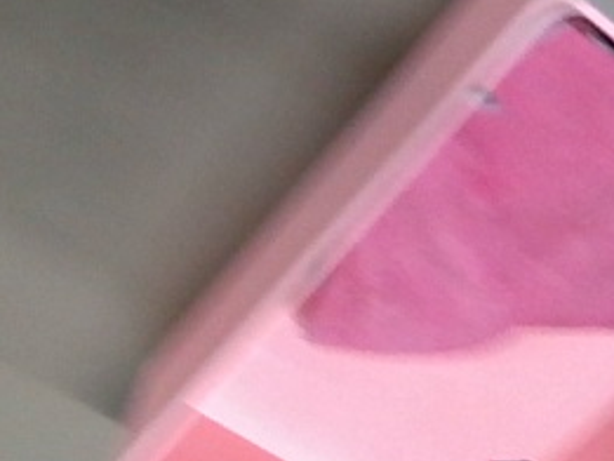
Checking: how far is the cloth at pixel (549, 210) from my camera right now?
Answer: 0.444 m
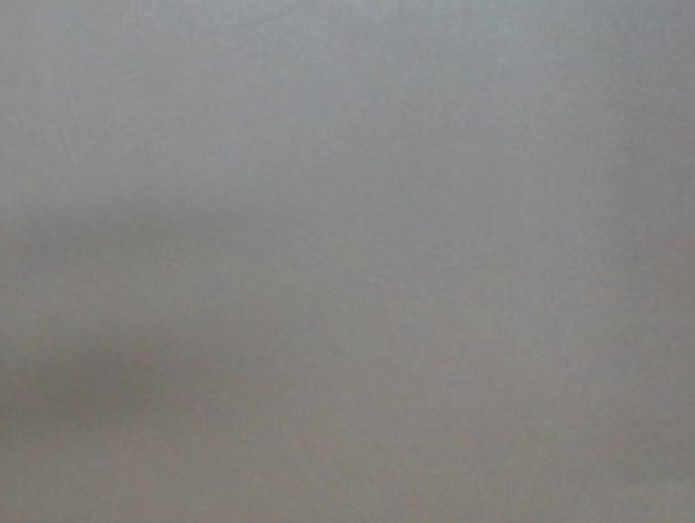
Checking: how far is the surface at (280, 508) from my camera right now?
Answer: 0.685 m
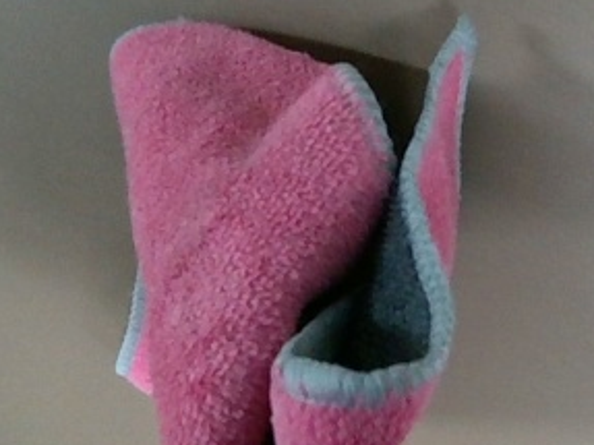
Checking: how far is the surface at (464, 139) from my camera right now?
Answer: 0.241 m
